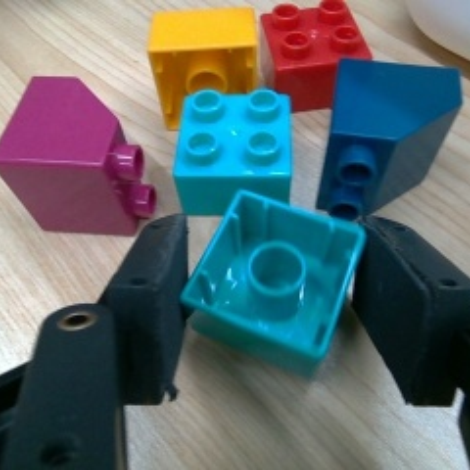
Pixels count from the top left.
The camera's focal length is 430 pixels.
### If a tool must reach the yellow brick at column 202, row 46 from the side facing the magenta brick at column 67, row 163, is that right or left, from the camera's view?
left

### Sweeping your eyes right to left across the picture, which one do you see second, the yellow brick at column 202, row 46 or the magenta brick at column 67, row 163?
the magenta brick

### In top-left-origin pixel coordinates, is the y of the hollow-side-up teal plastic brick at column 269, row 232 minus the y of the yellow brick at column 202, row 46 negative or positive?
positive

### In top-left-origin pixel coordinates, would checking whether the y of the yellow brick at column 202, row 46 is below the y of the magenta brick at column 67, row 163 numerically return true?
yes

